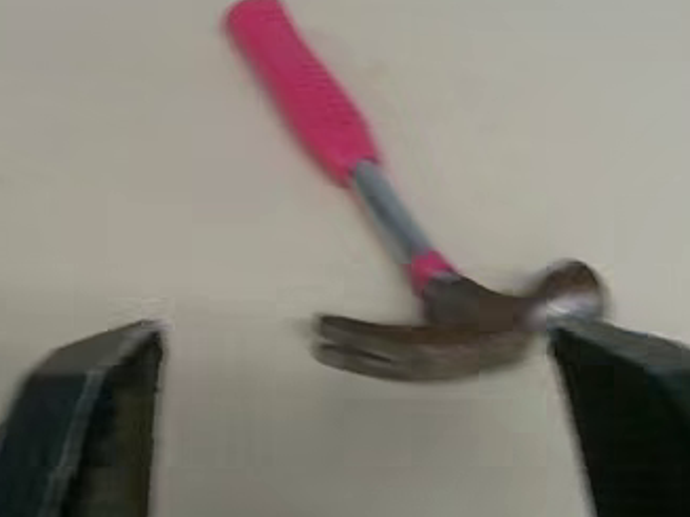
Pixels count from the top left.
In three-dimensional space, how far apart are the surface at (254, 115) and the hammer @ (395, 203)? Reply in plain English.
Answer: Looks like 6.6cm.
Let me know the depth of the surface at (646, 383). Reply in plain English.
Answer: Around 7.8cm.
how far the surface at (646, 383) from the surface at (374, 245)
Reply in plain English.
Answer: Estimated: 17.1cm.
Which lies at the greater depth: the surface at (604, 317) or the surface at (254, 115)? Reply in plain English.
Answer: The surface at (254, 115) is further.
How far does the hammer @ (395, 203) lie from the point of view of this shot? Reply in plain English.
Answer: The hammer @ (395, 203) sits about 25.5cm away.
